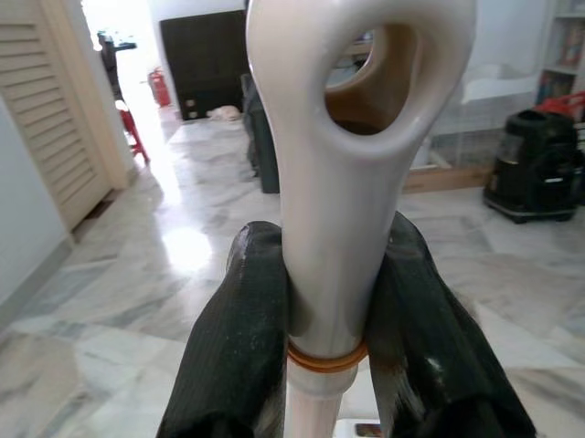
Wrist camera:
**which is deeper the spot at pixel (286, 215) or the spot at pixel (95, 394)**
The spot at pixel (95, 394) lies farther out.

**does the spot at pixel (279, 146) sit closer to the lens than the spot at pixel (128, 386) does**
Yes.

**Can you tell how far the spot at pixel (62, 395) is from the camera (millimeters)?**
Around 1005 millimeters.

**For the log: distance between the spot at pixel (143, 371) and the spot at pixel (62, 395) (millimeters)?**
Just about 213 millimeters.

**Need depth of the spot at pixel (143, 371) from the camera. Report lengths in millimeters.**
That's 1044 millimeters.

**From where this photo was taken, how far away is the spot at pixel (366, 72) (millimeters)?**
About 68 millimeters from the camera.

